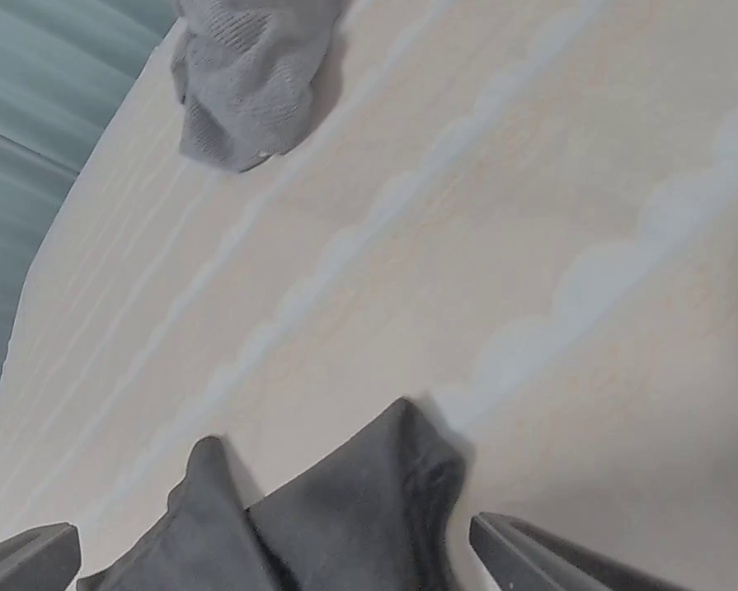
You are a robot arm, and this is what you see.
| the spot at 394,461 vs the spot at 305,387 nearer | the spot at 394,461 |
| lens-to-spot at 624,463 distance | 0.087 m |
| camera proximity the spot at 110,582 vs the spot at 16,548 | the spot at 16,548 |
